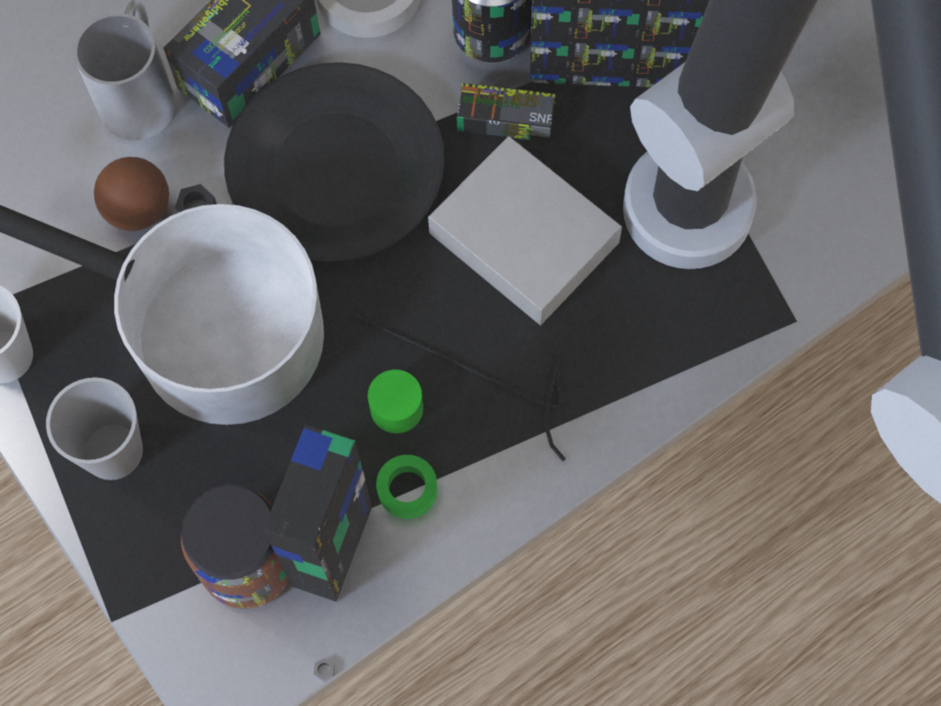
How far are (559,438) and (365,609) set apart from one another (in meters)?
0.223

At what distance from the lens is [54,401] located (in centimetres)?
145.0

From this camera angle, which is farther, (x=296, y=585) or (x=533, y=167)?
(x=533, y=167)

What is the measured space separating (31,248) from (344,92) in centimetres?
31.9

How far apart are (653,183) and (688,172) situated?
16.5 centimetres

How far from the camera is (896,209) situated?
62.83 inches

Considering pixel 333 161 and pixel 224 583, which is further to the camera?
pixel 333 161

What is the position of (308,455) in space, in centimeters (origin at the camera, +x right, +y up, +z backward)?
(-12.2, -7.7, -131.8)

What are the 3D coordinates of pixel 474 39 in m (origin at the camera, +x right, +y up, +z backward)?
(0.003, 0.288, -1.615)

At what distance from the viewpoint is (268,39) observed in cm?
158.3

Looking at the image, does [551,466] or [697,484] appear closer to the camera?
[551,466]

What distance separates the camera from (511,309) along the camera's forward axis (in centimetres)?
156.7

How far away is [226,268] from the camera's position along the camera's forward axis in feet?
5.182

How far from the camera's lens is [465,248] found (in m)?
1.549

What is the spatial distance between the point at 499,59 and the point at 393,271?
232 mm

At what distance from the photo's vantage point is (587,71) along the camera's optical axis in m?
1.620

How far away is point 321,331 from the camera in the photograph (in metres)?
1.539
